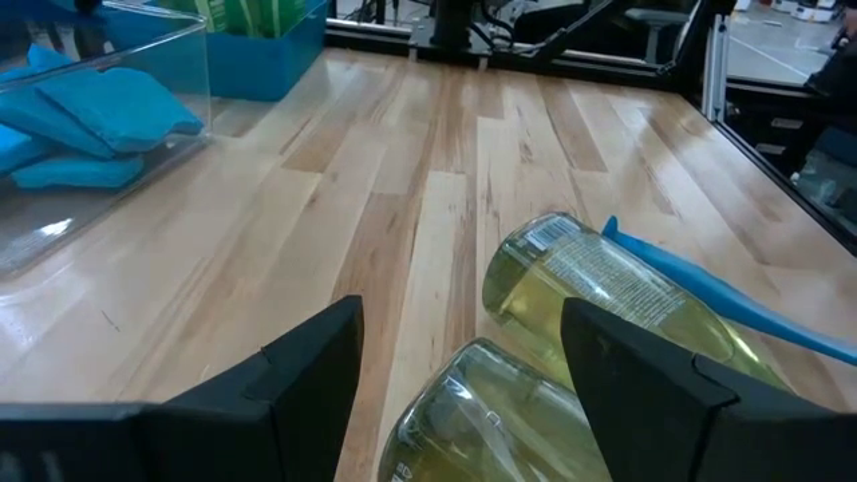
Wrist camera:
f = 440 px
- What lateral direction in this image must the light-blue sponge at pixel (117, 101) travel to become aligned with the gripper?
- Right.
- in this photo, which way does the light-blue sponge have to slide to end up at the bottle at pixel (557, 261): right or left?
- Right.
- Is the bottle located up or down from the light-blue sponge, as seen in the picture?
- Down.
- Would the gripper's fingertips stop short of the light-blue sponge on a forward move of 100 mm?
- Yes.
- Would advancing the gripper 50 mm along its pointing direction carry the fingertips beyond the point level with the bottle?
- No.
